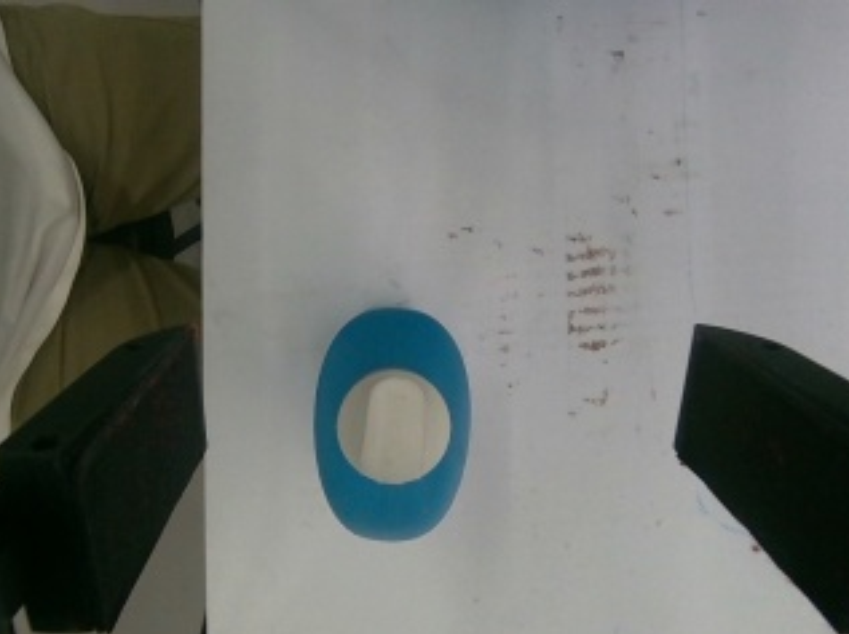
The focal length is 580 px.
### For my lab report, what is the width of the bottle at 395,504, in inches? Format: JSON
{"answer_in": 2.0}

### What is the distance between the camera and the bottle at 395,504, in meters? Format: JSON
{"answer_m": 0.191}

